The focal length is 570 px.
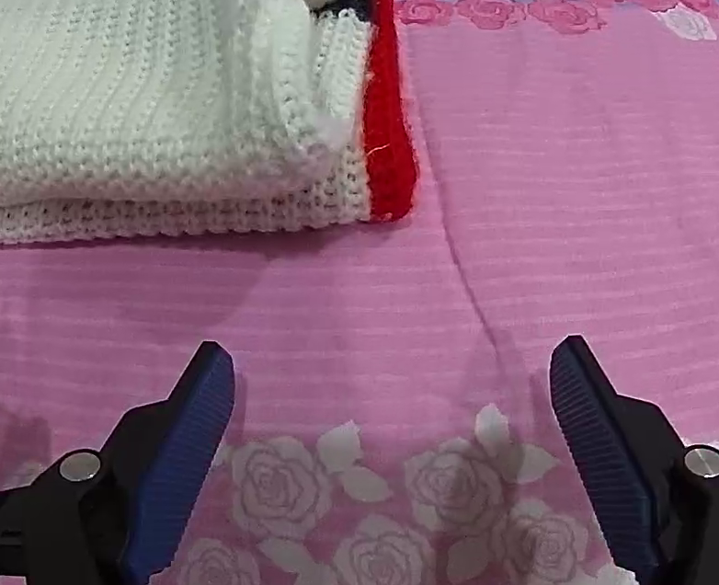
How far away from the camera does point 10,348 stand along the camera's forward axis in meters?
0.15

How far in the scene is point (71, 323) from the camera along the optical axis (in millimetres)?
151

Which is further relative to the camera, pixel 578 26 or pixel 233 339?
pixel 578 26

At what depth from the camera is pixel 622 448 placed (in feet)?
0.27

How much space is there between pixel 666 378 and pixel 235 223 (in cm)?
12.3

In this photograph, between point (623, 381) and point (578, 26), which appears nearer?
point (623, 381)

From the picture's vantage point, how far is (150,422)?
0.09 metres

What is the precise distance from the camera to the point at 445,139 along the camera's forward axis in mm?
185

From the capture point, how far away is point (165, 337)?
0.483 feet

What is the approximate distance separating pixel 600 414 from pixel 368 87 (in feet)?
0.36

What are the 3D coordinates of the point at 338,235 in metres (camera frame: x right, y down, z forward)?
(-0.006, -0.016, 0.163)

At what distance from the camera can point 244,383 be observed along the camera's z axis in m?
0.14

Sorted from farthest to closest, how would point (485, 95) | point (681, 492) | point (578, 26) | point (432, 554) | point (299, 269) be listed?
point (578, 26)
point (485, 95)
point (299, 269)
point (432, 554)
point (681, 492)

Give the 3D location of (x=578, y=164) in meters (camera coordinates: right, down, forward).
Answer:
(0.073, -0.041, 0.175)

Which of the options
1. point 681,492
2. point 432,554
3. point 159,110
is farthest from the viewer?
point 159,110

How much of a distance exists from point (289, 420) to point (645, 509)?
8.5 cm

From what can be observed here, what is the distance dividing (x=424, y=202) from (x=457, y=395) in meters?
0.06

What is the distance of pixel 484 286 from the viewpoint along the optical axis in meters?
0.15

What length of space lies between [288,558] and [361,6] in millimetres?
151

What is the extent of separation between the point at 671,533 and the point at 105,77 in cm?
16.9

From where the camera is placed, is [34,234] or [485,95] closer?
[34,234]

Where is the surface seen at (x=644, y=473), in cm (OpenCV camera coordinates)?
(4.1, 2.8, 7.5)

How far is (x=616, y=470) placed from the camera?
82 millimetres
